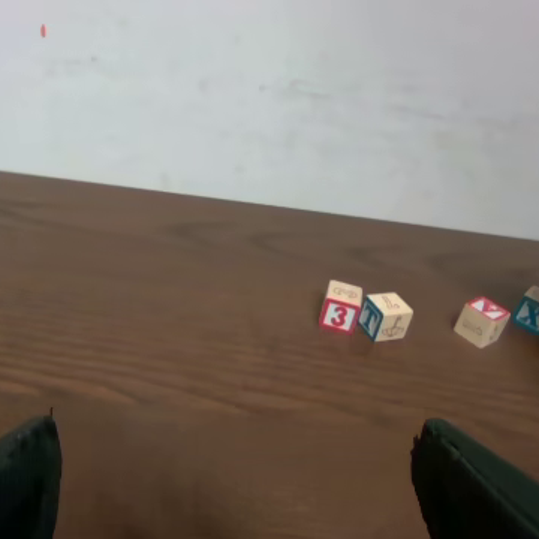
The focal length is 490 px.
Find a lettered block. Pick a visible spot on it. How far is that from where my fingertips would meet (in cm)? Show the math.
Where the fingertips would meet: at (233, 442), depth ≈ 9.5 cm
Lettered block: at (343, 297), depth ≈ 40.5 cm
Forward = object depth − fingertip depth = 40.5 − 9.5 = 31.0 cm
Right of the fingertips ≈ 8.8 cm
Down from the fingertips ≈ -1.1 cm
Straight-line distance = √(forward² + right² + down²) = √(31.0² + 8.8² + (-1.1)²) = 32.2 cm
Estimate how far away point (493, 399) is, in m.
0.368
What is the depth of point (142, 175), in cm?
59.5
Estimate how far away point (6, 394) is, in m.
0.306
